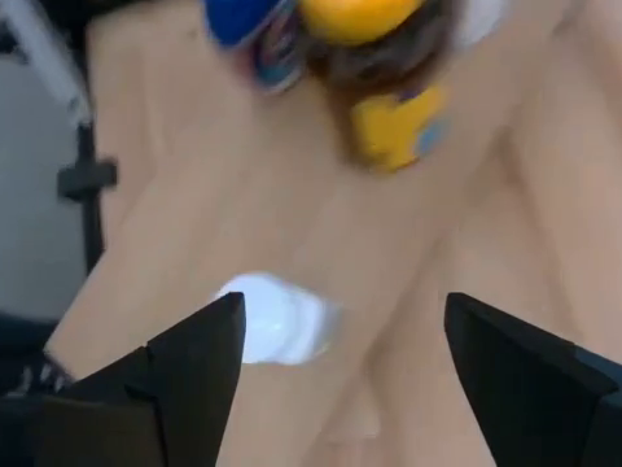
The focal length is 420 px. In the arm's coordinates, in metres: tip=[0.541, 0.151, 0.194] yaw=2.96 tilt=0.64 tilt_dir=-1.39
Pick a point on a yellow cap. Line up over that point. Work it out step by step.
Yellow cap: at (349, 21)
Where the gripper would land: (396, 325)
Offset right in the image: about -0.002 m
Offset up in the image: about 0.102 m
Image right, in the arm's axes = (cos(yaw), sin(yaw)) = (cos(2.96), sin(2.96)) = (-0.984, 0.181)
Image up, in the arm's axes = (-sin(yaw), cos(yaw)) = (-0.181, -0.984)
Move = offset right * image right + offset up * image up = -0.002 * (-0.984, 0.181) + 0.102 * (-0.181, -0.984) = (-0.016, -0.101) m
Goal = tip + move = (0.541, 0.151) + (-0.016, -0.101) = (0.525, 0.050) m
Length of the move = sqrt((-0.016)^2 + (-0.101)^2) = 0.102 m
Lined up already (within 0.02 m)? 0.102 >= 0.02, so no
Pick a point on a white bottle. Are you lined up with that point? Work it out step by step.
White bottle: at (292, 317)
Where the gripper would land: (396, 325)
Offset right in the image: about -0.039 m
Offset up in the image: about 0.000 m
Image right, in the arm's axes = (cos(yaw), sin(yaw)) = (cos(2.96), sin(2.96)) = (-0.984, 0.181)
Image up, in the arm's axes = (-sin(yaw), cos(yaw)) = (-0.181, -0.984)
Move = offset right * image right + offset up * image up = -0.039 * (-0.984, 0.181) + 0.000 * (-0.181, -0.984) = (0.038, -0.007) m
Goal = tip + move = (0.541, 0.151) + (0.038, -0.007) = (0.579, 0.144) m
Length of the move = sqrt(0.038^2 + (-0.007)^2) = 0.039 m
Lined up (within 0.02 m)? 0.039 >= 0.02, so no
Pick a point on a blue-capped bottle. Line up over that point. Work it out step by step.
Blue-capped bottle: at (252, 25)
Where the gripper would land: (396, 325)
Offset right in the image: about -0.065 m
Offset up in the image: about 0.159 m
Image right, in the arm's axes = (cos(yaw), sin(yaw)) = (cos(2.96), sin(2.96)) = (-0.984, 0.181)
Image up, in the arm's axes = (-sin(yaw), cos(yaw)) = (-0.181, -0.984)
Move = offset right * image right + offset up * image up = -0.065 * (-0.984, 0.181) + 0.159 * (-0.181, -0.984) = (0.035, -0.168) m
Goal = tip + move = (0.541, 0.151) + (0.035, -0.168) = (0.576, -0.017) m
Length of the move = sqrt(0.035^2 + (-0.168)^2) = 0.172 m
Lined up already (within 0.02 m)? 0.172 >= 0.02, so no
